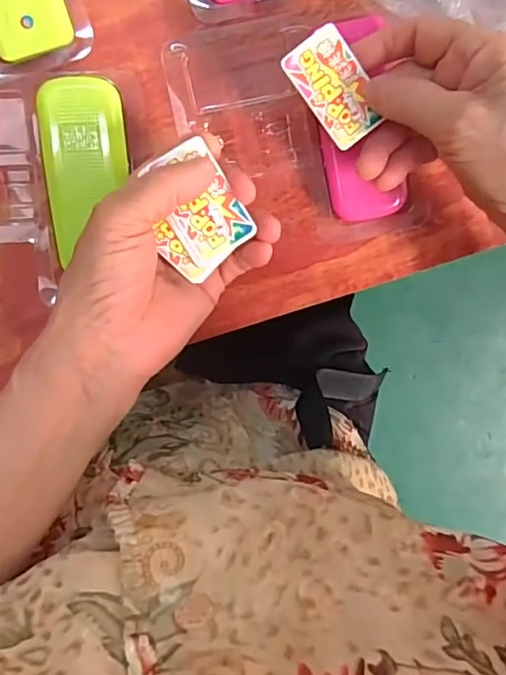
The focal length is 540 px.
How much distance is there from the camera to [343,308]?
478 mm

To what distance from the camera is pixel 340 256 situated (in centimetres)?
32.0

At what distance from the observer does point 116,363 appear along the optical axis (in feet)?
0.76

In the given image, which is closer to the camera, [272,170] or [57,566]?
[57,566]

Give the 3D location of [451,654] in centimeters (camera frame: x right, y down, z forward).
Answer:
(7.1, 11.1, 21.4)

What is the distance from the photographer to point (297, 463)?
0.38 m

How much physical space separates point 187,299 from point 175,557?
0.11 meters

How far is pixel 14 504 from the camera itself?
241 mm

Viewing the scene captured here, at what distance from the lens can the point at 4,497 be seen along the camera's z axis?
238 mm

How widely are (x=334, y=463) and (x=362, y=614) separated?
0.16 meters

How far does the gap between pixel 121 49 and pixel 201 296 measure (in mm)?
150

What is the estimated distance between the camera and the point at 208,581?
0.25 meters

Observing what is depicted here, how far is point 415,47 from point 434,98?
0.109 ft

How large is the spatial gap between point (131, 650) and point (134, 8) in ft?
1.00

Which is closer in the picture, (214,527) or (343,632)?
(343,632)

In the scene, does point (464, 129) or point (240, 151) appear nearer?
point (464, 129)

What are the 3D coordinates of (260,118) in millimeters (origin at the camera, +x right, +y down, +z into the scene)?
(4, -124, 292)

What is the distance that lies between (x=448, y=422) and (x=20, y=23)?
3.324 feet

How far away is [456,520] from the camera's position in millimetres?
1099

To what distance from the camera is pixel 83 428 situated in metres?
0.24

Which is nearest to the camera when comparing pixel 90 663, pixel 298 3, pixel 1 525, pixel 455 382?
pixel 90 663

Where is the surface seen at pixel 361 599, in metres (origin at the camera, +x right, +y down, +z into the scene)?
(0.042, 0.099, 0.227)

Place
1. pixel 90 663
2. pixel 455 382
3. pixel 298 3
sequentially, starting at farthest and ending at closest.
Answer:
pixel 455 382
pixel 298 3
pixel 90 663
